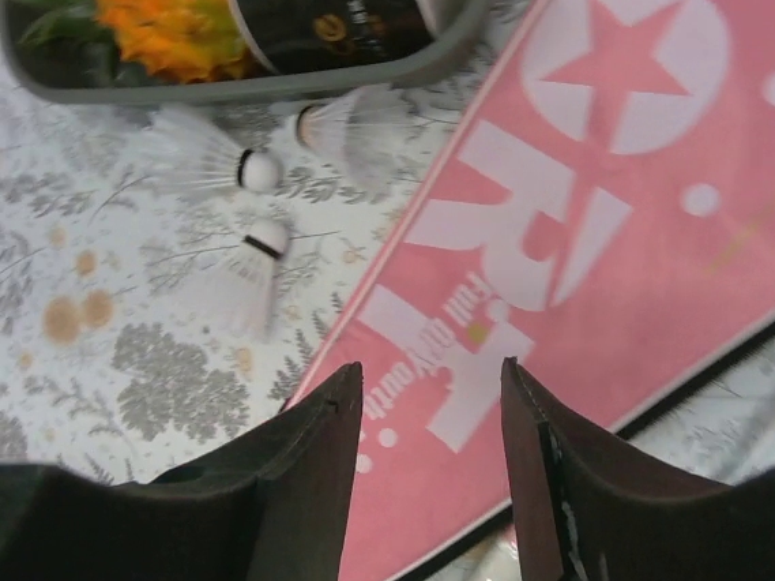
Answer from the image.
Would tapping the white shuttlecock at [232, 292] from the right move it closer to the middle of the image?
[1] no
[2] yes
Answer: 1
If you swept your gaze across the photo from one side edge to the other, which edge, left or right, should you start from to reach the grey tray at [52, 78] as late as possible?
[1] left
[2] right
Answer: 2
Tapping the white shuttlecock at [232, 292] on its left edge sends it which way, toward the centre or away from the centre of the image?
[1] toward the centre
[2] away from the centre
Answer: 1
